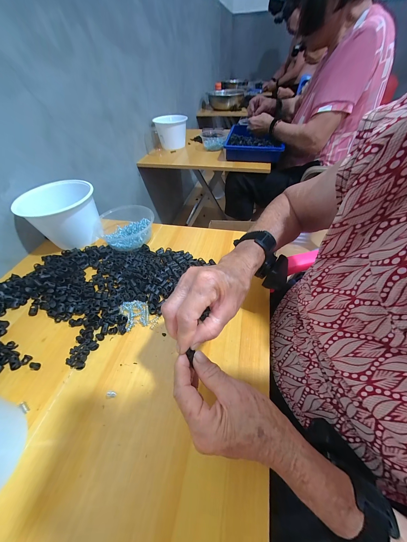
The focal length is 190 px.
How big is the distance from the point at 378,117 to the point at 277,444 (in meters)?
0.338

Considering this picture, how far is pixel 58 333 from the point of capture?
1.103 feet

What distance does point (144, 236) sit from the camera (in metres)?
0.487

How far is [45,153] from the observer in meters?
0.517

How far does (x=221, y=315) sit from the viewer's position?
0.687ft

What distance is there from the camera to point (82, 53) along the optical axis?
0.571 m

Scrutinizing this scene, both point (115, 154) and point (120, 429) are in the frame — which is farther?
point (115, 154)

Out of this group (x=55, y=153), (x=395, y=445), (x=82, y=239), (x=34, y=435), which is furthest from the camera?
(x=55, y=153)

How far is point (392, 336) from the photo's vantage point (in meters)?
0.178

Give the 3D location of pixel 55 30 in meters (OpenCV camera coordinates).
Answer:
(-0.360, -0.582, 0.492)

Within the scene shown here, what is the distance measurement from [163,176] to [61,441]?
1439 mm

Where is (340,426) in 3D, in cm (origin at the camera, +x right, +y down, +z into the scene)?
(17.4, 19.9, 23.2)

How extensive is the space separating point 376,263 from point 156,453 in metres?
0.325

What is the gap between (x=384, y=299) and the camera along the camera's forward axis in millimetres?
179

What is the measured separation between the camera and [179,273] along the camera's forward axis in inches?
16.14

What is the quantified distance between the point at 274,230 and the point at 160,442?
33.4 centimetres

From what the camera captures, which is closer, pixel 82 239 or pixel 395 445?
pixel 395 445

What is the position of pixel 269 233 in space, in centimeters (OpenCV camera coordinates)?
(10.5, -5.8, 30.1)

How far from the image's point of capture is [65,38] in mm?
521

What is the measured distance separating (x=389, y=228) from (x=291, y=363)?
22.0 cm

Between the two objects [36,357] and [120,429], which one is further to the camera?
[36,357]

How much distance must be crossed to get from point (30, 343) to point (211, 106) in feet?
6.247

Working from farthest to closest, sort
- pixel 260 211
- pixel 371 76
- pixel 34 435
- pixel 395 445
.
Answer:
1. pixel 260 211
2. pixel 371 76
3. pixel 34 435
4. pixel 395 445
